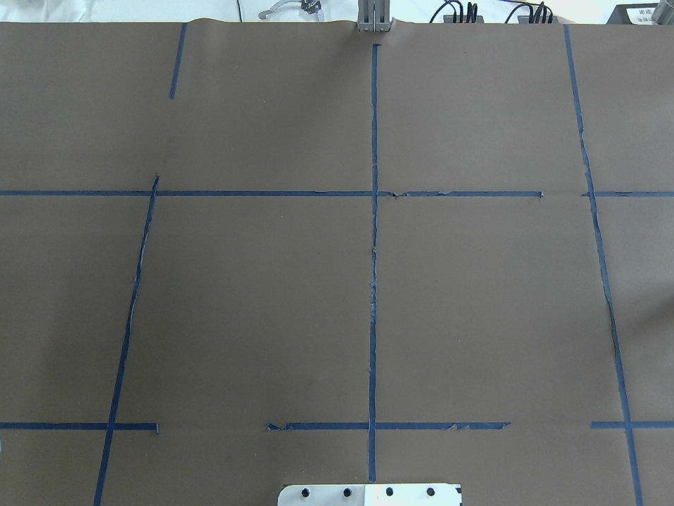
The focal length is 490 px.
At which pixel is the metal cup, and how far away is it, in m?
(664, 13), 1.079 m
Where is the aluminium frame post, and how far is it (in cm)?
(373, 15), 99.1 cm
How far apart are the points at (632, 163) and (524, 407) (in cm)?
50.7
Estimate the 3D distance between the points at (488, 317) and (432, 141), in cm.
35.0
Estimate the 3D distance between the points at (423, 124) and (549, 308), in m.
0.418
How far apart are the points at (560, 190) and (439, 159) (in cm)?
23.0
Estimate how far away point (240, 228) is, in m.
0.871
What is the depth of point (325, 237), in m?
0.862
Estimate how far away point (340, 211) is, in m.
0.888
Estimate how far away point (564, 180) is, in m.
0.910
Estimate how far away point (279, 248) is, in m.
0.861
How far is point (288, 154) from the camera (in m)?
0.925
